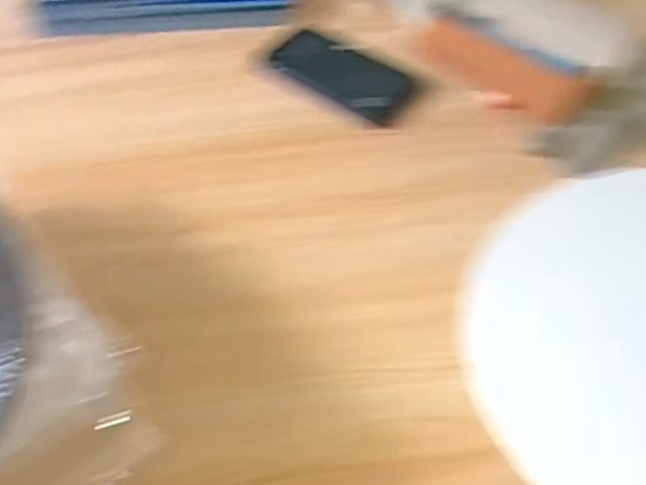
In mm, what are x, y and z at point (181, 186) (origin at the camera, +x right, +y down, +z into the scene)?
(-110, -43, 498)

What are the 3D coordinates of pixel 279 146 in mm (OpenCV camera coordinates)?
(-37, -80, 542)

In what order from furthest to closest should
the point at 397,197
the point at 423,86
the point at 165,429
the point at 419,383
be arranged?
1. the point at 423,86
2. the point at 397,197
3. the point at 419,383
4. the point at 165,429

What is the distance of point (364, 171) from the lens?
53.5cm

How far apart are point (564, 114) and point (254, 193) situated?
262mm

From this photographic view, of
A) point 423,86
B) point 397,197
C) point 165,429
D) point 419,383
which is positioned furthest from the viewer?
point 423,86

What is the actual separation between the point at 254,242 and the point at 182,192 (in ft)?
0.23

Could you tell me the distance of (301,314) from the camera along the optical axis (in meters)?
0.45

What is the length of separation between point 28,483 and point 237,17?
0.50 metres

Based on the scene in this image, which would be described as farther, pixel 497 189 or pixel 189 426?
pixel 497 189

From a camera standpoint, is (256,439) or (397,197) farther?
(397,197)

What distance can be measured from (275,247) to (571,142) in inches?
9.98

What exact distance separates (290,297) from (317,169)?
0.407ft

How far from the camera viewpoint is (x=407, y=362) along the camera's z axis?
1.403 ft

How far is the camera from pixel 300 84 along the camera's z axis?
0.59m

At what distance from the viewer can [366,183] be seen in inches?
20.73

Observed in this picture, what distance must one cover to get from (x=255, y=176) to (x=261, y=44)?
0.18 meters

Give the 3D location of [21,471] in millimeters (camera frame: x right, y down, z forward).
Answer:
(-141, 107, 297)

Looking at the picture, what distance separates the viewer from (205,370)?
1.352 feet

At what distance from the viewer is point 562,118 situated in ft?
1.78

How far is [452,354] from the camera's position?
428mm

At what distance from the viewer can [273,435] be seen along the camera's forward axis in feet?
1.29

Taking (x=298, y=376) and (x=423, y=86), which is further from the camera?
(x=423, y=86)
